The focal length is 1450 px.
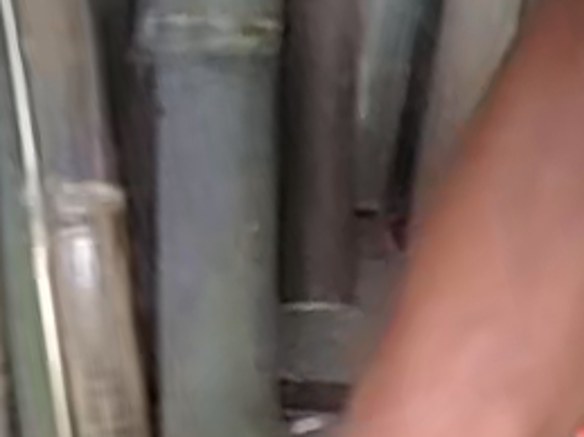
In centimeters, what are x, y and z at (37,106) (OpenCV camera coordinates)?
(-12.3, -5.4, 72.8)

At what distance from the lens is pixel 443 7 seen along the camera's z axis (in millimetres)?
1062

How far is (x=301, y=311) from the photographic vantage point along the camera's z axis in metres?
1.022

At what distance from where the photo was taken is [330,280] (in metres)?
1.095

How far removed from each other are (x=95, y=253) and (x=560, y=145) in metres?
0.441

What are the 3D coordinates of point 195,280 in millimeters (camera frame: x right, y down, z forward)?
(-49, 32, 755)

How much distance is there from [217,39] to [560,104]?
1.233ft

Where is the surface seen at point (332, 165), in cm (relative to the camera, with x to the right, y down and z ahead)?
(3.0, -3.8, 105.9)

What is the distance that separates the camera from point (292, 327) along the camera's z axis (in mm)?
1017

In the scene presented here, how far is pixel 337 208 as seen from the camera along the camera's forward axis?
3.525ft

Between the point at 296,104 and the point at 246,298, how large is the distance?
290mm

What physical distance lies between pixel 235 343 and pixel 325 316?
0.263 m

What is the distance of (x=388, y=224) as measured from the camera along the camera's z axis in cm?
112.2

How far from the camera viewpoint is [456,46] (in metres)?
1.087

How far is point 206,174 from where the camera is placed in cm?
75.9

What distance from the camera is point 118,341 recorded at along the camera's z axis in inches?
30.34

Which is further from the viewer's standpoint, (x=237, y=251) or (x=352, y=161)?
(x=352, y=161)

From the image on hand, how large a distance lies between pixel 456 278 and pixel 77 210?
0.432 m
